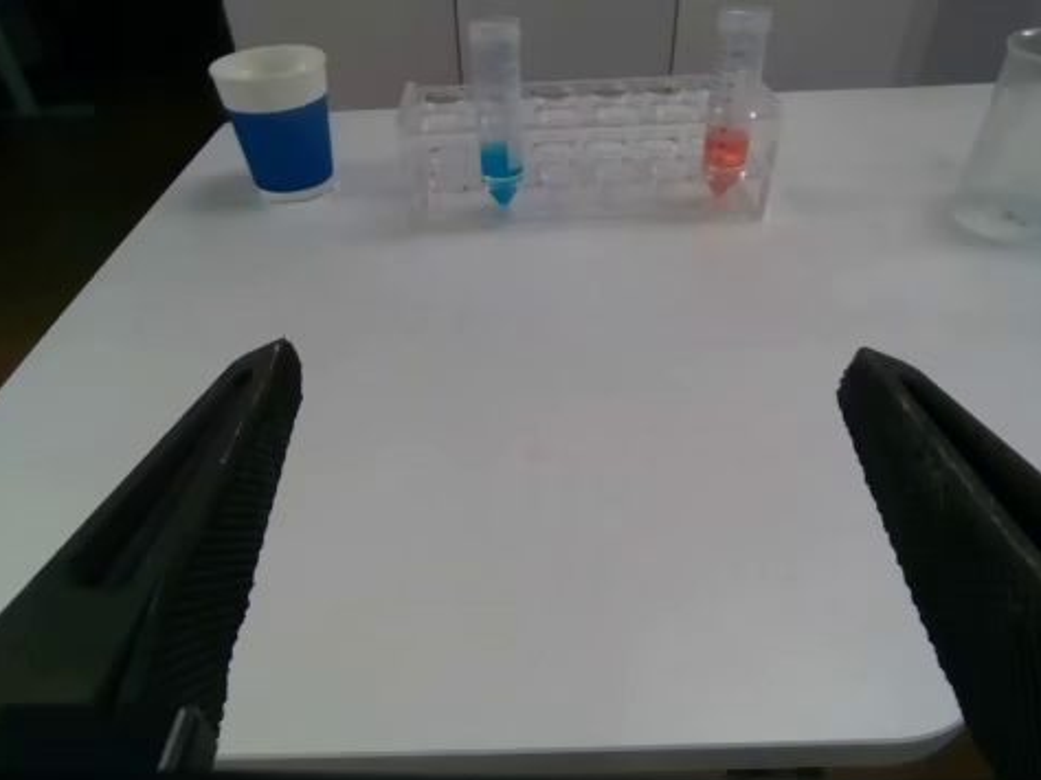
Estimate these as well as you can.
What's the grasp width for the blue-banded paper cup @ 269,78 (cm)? Around 6.3 cm.
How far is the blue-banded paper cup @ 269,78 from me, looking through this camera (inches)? Around 18.0 in.
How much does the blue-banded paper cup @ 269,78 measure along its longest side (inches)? Around 4.2 in.
